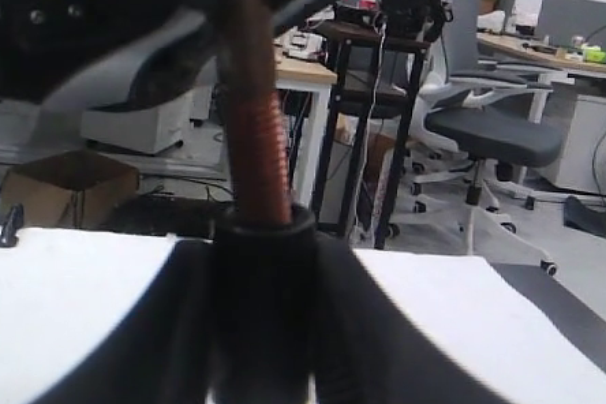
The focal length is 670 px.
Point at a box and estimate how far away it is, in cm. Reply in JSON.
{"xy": [67, 190], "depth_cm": 203.7}
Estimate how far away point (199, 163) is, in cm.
334.6
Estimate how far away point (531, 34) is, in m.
4.360
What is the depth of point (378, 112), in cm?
238.8
